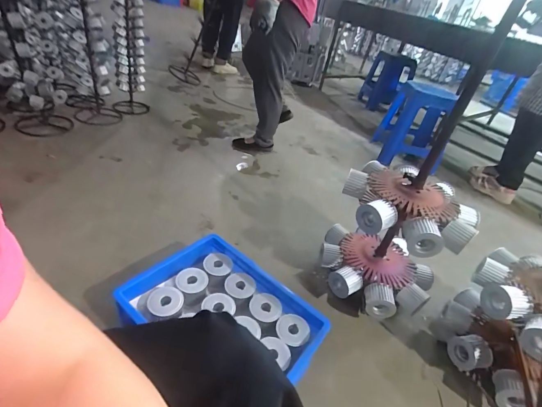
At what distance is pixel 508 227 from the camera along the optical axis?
1.337m

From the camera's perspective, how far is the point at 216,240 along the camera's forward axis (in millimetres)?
848

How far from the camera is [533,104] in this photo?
134.6cm

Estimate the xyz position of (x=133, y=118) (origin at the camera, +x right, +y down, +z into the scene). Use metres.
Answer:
(-0.738, -0.458, 1.628)

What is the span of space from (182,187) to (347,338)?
86.9cm

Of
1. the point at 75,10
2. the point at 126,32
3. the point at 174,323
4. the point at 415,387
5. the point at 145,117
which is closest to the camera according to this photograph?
the point at 174,323

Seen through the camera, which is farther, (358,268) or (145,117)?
(145,117)

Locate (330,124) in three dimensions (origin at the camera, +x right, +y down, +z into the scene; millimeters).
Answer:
(400, -529, 2029)

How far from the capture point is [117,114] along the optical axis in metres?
1.596

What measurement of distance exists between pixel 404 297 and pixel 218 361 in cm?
72.0

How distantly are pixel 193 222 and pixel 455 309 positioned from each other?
2.950 ft

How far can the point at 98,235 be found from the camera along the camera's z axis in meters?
1.056

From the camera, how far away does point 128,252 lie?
1034mm

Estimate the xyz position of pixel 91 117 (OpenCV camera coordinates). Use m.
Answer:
(-0.911, -0.437, 1.533)

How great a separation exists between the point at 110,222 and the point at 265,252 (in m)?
0.567

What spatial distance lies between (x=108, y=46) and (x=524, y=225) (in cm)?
207.7

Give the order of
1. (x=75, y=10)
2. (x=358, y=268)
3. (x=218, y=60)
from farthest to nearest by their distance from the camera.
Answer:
(x=218, y=60) → (x=75, y=10) → (x=358, y=268)

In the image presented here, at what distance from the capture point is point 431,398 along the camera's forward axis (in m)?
0.711

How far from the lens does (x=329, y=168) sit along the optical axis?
1.712 meters

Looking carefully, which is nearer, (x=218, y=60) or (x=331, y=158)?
(x=331, y=158)

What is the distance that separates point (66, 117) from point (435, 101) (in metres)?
1.893

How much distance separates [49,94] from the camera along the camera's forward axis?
4.342 ft

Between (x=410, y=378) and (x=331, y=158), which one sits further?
(x=331, y=158)
